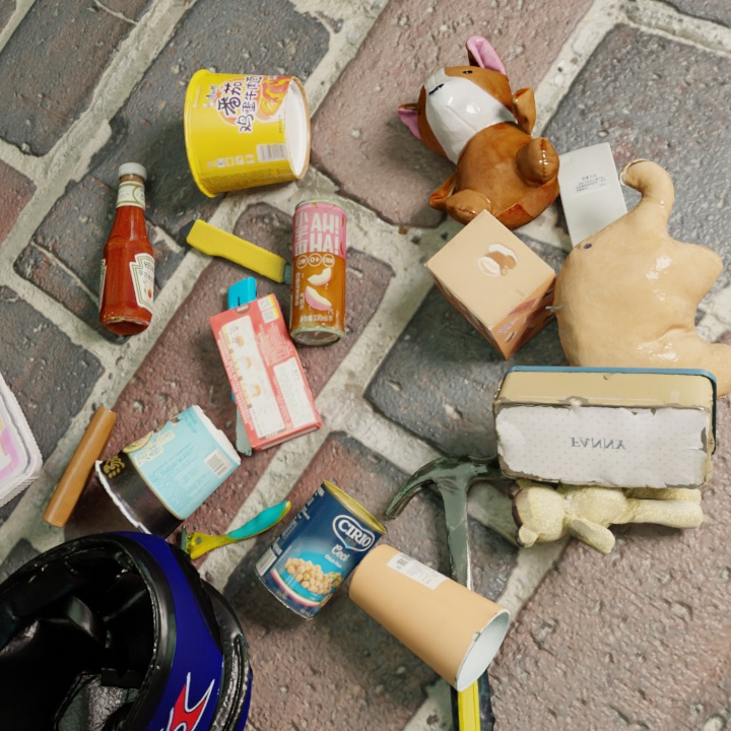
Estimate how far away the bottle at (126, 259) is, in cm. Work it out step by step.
Opposite edges: (135, 162), (124, 335)
Physical size across the view ≈ 20.4 cm
Size in pixels = √((135 − 124)² + (335 − 162)²) = 173 px
Focal length ≈ 930 px
Distance = focal length × physical size / size in pixels = 930 × 20.4 / 173 = 109.7 cm
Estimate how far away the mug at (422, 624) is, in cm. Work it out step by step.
Opposite edges: (366, 554), (493, 659)
Physical size across the view ≈ 14.1 cm
Size in pixels = √((493 − 366)² + (659 − 554)²) = 165 px
Distance = focal length × physical size / size in pixels = 930 × 14.1 / 165 = 79.5 cm
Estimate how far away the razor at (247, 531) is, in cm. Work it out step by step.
Opposite edges: (180, 545), (290, 508)
Physical size across the view ≈ 11.8 cm
Size in pixels = √((290 − 180)² + (545 − 508)²) = 116 px
Distance = focal length × physical size / size in pixels = 930 × 11.8 / 116 = 94.6 cm
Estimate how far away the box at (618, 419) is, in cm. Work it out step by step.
Opposite edges: (495, 425), (715, 430)
Physical size across the view ≈ 18.1 cm
Size in pixels = √((715 − 495)² + (430 − 425)²) = 220 px
Distance = focal length × physical size / size in pixels = 930 × 18.1 / 220 = 76.5 cm
